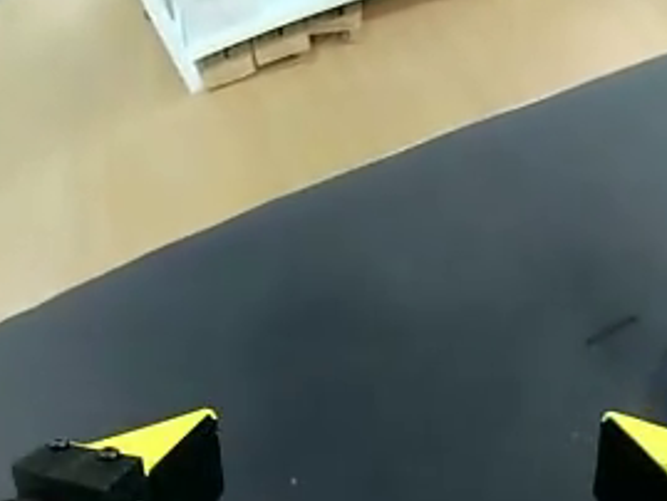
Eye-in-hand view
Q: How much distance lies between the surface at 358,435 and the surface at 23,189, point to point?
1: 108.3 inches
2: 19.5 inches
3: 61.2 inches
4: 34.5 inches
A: 3: 61.2 inches
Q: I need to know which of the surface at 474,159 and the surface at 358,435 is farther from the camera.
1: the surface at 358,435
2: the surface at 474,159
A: 2: the surface at 474,159
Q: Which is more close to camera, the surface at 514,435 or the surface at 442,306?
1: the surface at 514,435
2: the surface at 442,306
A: 1: the surface at 514,435
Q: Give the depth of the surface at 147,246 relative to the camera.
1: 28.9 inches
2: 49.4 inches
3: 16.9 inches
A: 2: 49.4 inches
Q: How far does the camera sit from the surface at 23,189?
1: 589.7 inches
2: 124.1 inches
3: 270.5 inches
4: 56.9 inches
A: 4: 56.9 inches
